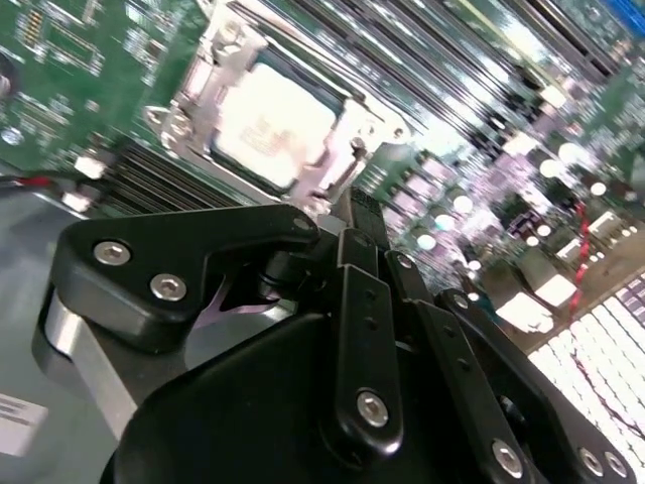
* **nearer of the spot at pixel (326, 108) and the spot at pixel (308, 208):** spot at pixel (326, 108)
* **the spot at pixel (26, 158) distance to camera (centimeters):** 19.1
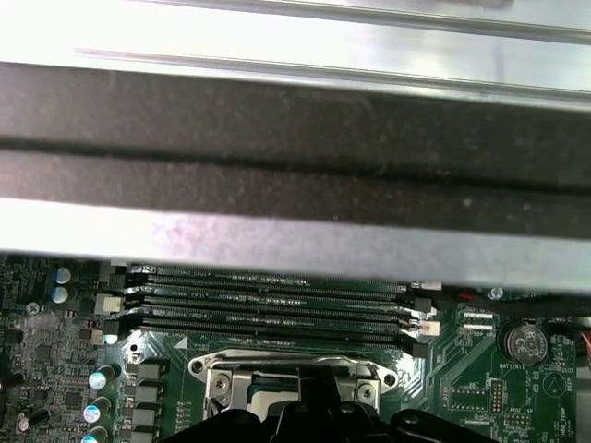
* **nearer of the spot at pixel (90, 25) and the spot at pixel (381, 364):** spot at pixel (381, 364)
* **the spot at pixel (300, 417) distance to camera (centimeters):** 10.1
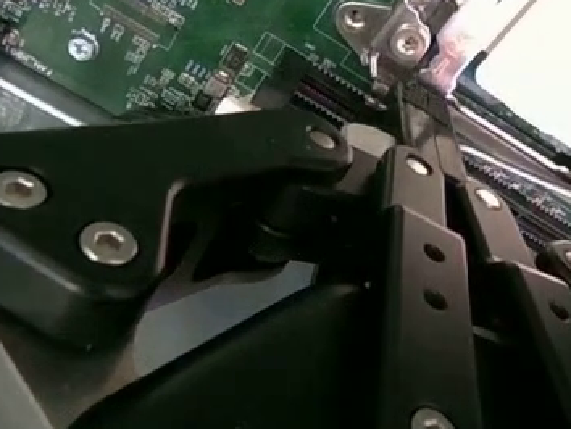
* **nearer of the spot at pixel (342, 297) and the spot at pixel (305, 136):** spot at pixel (342, 297)
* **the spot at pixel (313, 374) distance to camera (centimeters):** 7.5
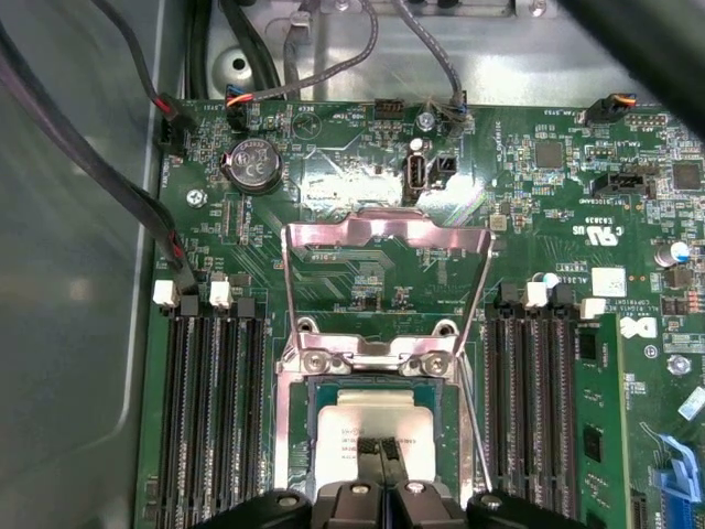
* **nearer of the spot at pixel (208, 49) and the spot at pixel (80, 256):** spot at pixel (80, 256)
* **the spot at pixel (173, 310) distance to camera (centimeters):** 16.0
